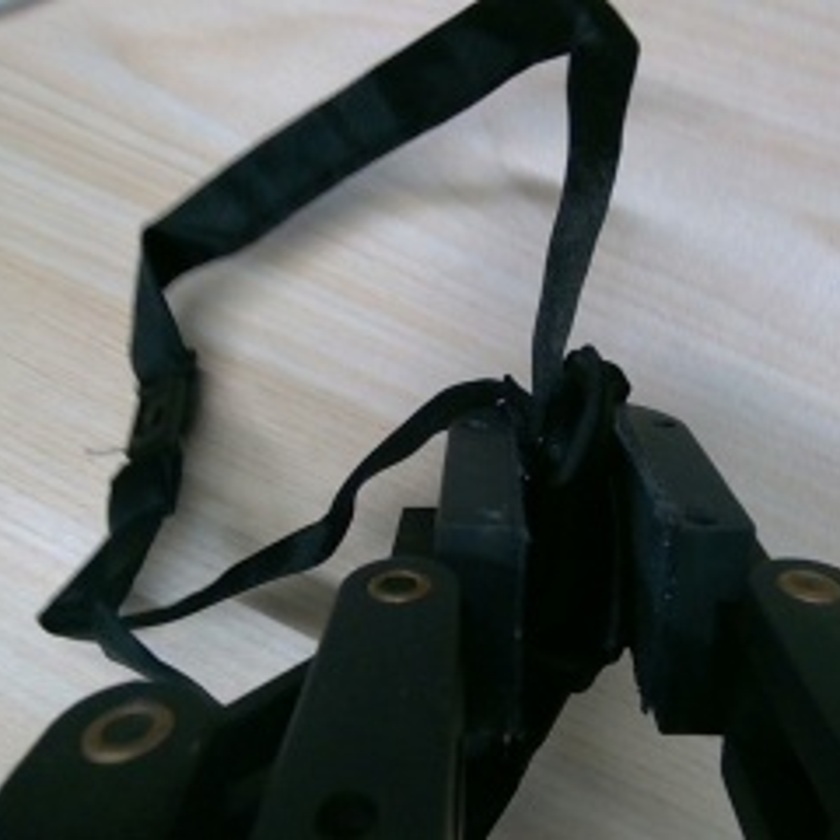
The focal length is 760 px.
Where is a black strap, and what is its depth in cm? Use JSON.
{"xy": [505, 36], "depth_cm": 13.6}
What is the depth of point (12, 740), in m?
0.147
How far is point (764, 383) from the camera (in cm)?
14.4
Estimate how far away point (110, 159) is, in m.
0.167
